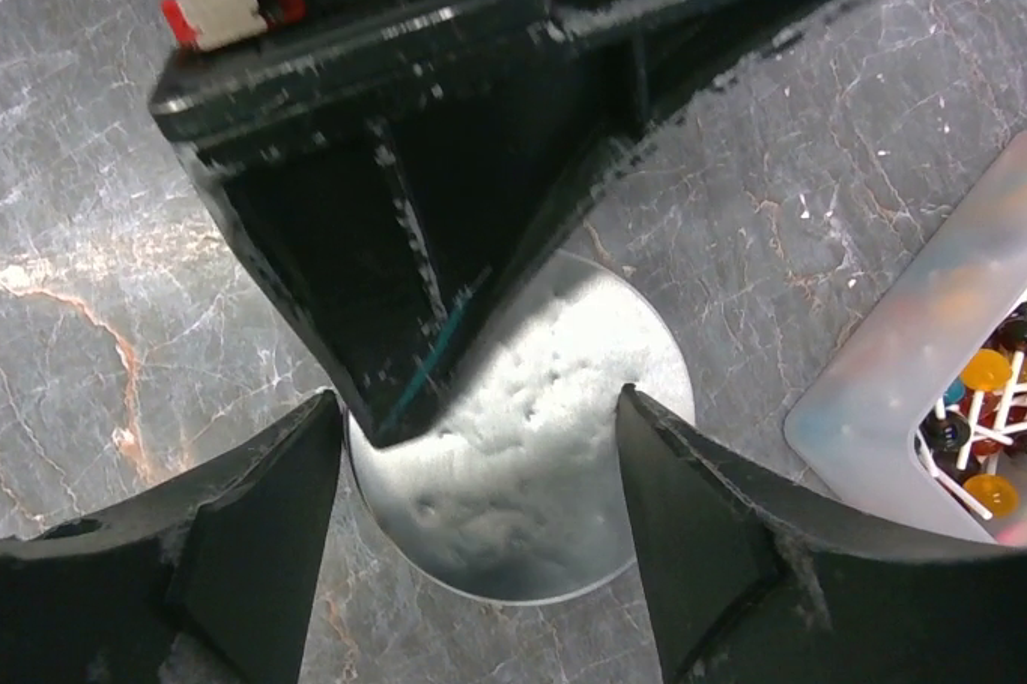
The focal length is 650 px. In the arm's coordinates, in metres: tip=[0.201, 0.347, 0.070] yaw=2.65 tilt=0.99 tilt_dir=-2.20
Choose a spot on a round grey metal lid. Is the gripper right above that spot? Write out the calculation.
Round grey metal lid: at (490, 495)
Spot straight below the gripper: (440, 400)
Offset right in the image ~ 0.001 m
Offset up in the image ~ -0.020 m
Image right, in the arm's axes = (cos(yaw), sin(yaw)) = (cos(2.65), sin(2.65)) = (-0.882, 0.472)
Image up, in the arm's axes = (-sin(yaw), cos(yaw)) = (-0.472, -0.882)
Move = offset right * image right + offset up * image up = 0.001 * (-0.882, 0.472) + (-0.020) * (-0.472, -0.882) = (0.009, 0.018) m
Goal = tip + move = (0.201, 0.347) + (0.009, 0.018) = (0.210, 0.365) m
Distance to move = sqrt(0.009**2 + 0.018**2) = 0.02012 m
Lined up (within 0.02 m)? 0.02012 >= 0.02, so no
